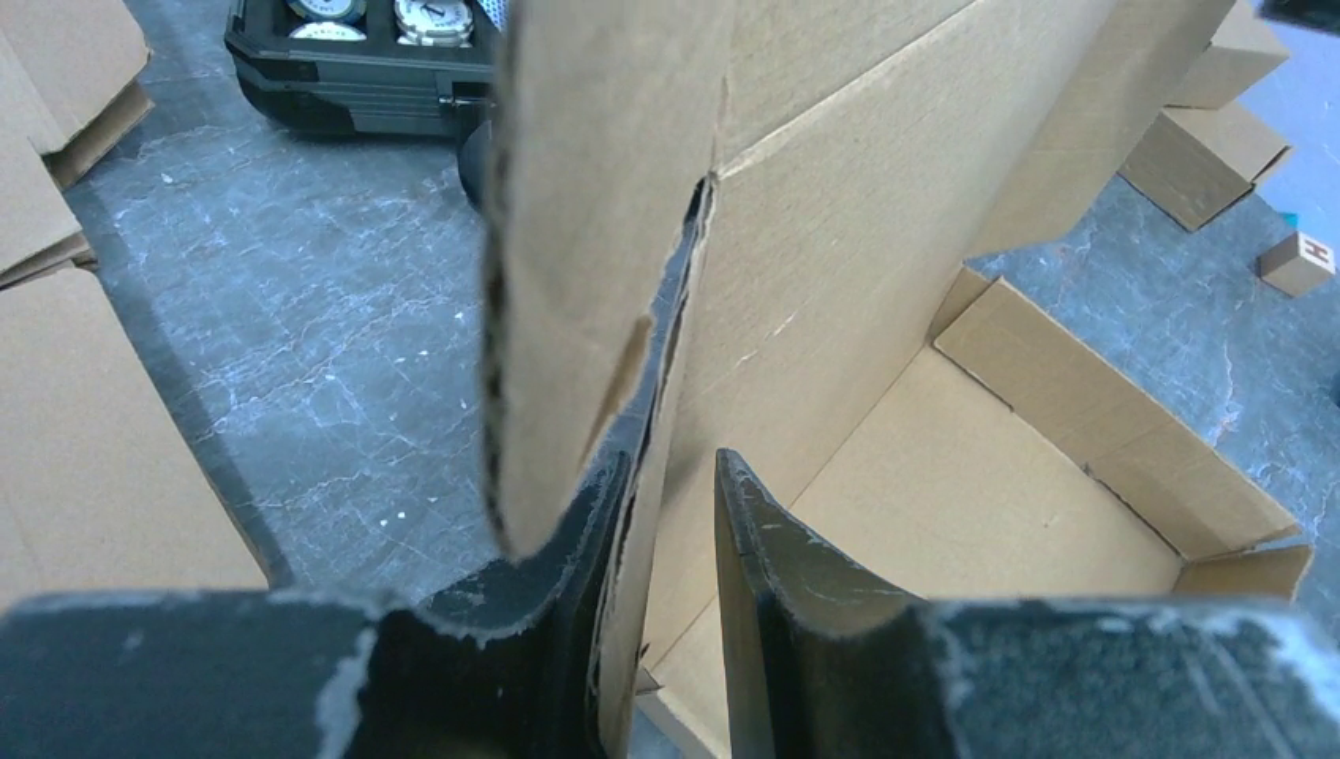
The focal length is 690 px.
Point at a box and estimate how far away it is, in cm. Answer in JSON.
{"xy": [1208, 154], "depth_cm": 48.9}
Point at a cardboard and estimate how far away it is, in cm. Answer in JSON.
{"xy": [114, 517], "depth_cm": 23.4}
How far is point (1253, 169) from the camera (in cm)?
48.9
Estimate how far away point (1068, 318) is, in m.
0.438
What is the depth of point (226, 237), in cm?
31.9
